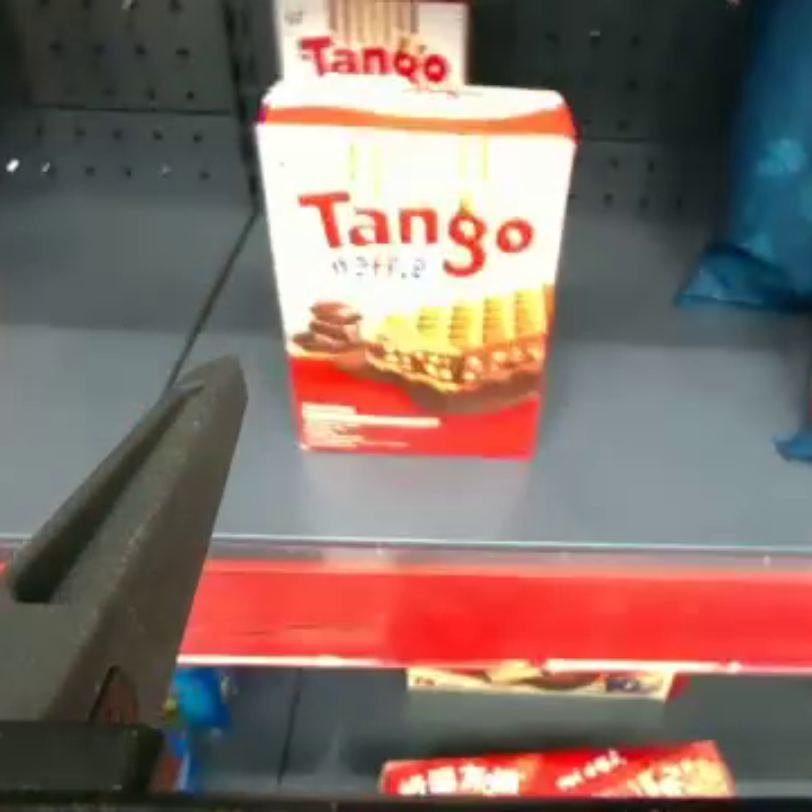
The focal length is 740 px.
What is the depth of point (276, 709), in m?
0.666
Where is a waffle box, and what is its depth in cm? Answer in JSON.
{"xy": [416, 177], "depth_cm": 25.4}
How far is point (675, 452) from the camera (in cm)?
33.9
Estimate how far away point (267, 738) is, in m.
0.649
